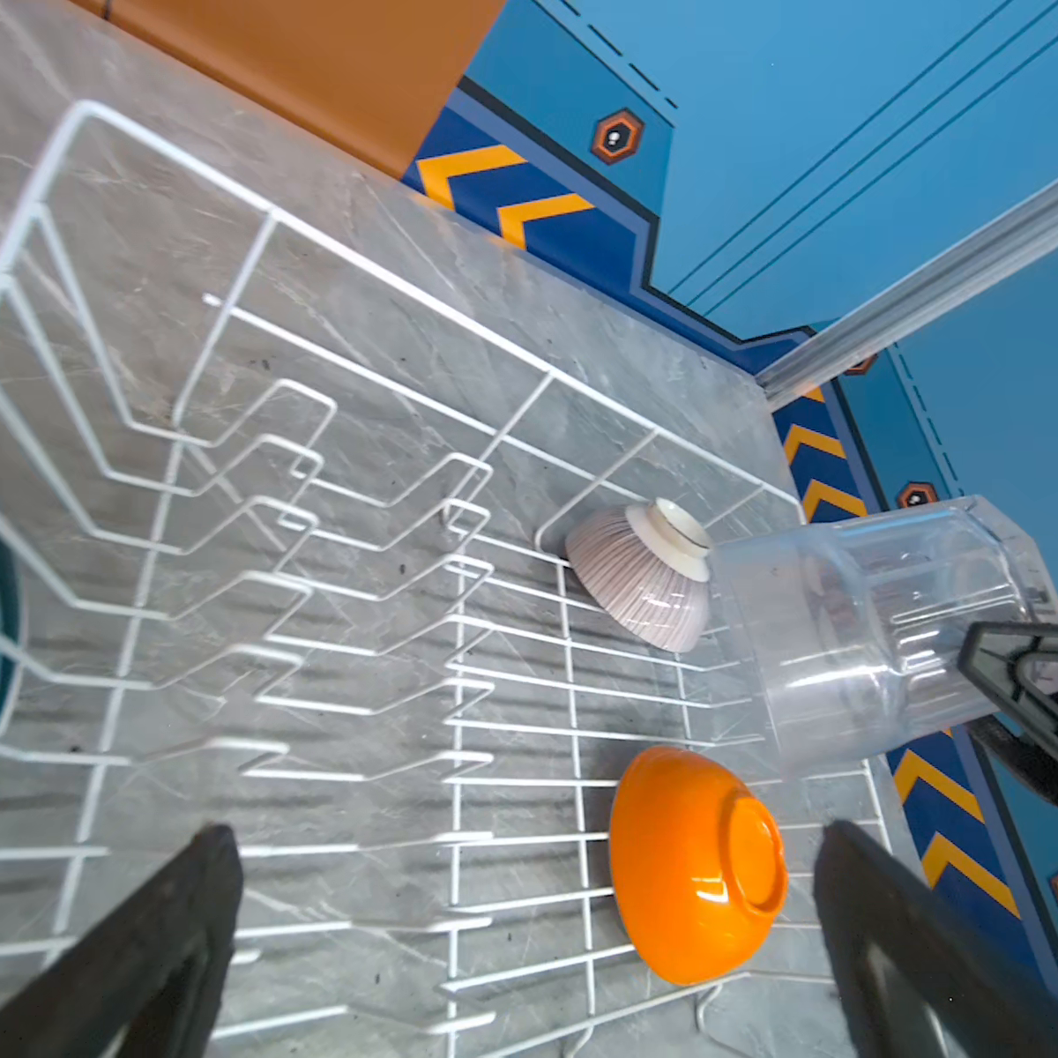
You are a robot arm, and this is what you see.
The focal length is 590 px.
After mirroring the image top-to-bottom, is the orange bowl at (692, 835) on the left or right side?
right
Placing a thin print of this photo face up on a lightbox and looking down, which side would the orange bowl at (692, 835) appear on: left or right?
right
